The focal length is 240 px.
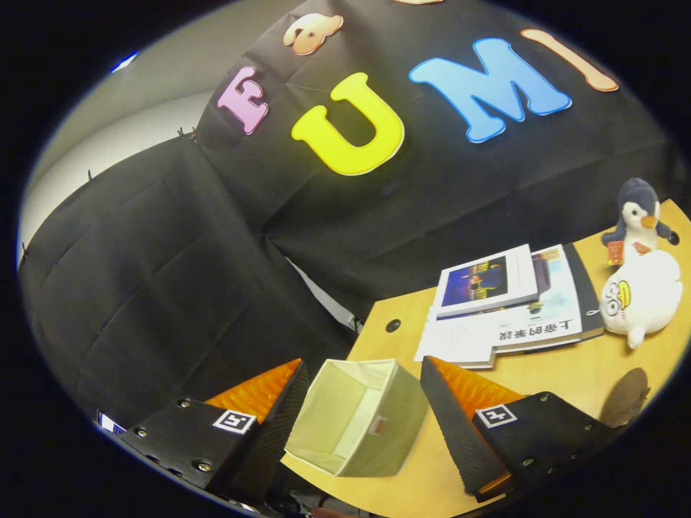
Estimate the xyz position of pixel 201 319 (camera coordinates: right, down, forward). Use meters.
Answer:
(-0.559, 0.255, 0.764)

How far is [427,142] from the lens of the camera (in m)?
0.501

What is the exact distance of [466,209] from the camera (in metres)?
0.569

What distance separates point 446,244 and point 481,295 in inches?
11.49

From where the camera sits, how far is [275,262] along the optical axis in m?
1.038

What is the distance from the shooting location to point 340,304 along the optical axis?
1.103 metres

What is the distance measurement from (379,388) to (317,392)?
0.148 m

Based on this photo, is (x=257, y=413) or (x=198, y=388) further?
(x=198, y=388)

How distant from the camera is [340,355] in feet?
3.513

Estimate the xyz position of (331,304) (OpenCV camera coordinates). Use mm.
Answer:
(-72, 262, 1162)

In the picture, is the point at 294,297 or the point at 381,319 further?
the point at 294,297

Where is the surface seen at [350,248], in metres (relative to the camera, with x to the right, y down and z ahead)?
(0.019, -0.043, 0.851)

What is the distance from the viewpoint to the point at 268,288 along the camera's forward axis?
0.976 meters

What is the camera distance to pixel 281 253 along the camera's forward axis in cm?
106.7

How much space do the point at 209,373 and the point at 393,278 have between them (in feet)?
2.709

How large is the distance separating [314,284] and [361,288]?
1.059ft

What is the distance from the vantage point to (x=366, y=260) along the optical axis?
0.849 m

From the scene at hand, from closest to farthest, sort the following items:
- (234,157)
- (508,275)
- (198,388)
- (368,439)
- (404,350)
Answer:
(368,439) → (508,275) → (404,350) → (198,388) → (234,157)

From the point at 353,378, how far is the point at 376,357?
6.14 inches

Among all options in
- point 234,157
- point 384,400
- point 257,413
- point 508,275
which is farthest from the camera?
point 234,157

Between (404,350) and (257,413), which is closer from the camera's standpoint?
(257,413)

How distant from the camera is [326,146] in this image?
63.5cm

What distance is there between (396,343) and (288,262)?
0.678 m
